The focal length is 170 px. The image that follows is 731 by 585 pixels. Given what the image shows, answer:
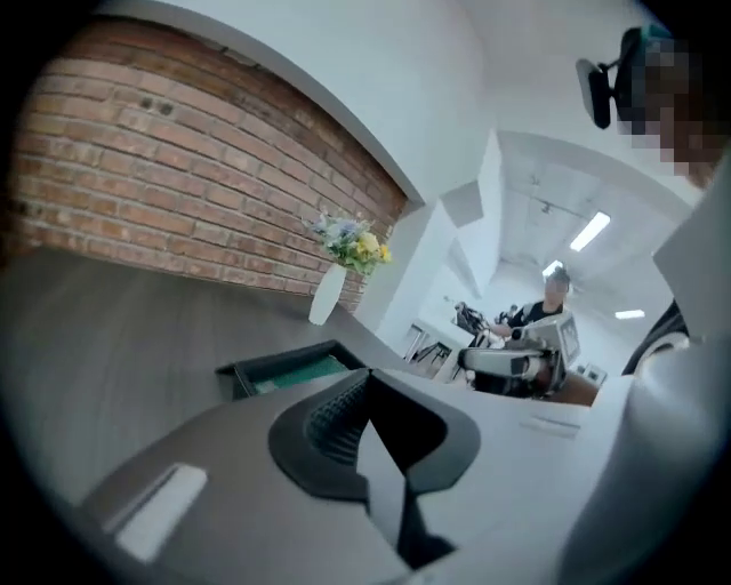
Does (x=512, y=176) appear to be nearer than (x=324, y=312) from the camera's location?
No

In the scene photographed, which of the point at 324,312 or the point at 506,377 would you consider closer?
the point at 506,377

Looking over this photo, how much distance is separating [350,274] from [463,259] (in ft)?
4.646

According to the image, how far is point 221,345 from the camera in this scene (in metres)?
0.270

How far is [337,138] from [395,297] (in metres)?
0.766

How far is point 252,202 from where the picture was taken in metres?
0.441

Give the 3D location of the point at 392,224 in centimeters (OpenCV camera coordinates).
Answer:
(14.0, -36.7, 92.1)

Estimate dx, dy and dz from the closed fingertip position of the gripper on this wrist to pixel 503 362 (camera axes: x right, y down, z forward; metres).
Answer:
(0.150, 0.031, 0.052)

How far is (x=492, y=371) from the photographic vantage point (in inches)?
6.41

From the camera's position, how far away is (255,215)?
0.464 metres

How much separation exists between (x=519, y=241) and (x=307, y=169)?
4.719 meters

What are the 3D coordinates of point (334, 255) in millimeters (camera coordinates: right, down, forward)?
(-98, -103, 498)

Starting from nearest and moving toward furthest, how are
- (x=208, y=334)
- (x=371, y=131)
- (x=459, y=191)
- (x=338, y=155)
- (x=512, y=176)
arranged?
(x=208, y=334) → (x=371, y=131) → (x=338, y=155) → (x=459, y=191) → (x=512, y=176)

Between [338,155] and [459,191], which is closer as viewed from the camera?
[338,155]

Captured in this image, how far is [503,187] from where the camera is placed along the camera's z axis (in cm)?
187.9

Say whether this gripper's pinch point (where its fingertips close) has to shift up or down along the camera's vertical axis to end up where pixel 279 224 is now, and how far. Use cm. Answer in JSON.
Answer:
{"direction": "up", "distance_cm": 27.8}

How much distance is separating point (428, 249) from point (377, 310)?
1.464ft

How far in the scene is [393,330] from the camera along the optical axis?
1058 millimetres

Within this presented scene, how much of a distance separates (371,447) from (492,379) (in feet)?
0.695

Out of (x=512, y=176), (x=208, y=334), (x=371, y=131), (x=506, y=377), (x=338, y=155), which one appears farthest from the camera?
(x=512, y=176)

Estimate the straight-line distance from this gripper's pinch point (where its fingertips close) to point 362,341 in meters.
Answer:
0.492

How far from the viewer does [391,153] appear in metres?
0.545

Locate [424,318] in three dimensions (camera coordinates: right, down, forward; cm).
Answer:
(49.0, 24.1, 143.1)

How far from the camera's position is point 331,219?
1.545ft

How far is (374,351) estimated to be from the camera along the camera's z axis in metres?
0.554

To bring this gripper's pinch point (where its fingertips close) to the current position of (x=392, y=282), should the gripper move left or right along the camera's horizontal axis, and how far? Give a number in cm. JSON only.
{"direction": "right", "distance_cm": 12.5}

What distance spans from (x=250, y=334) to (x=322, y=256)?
1.462 feet
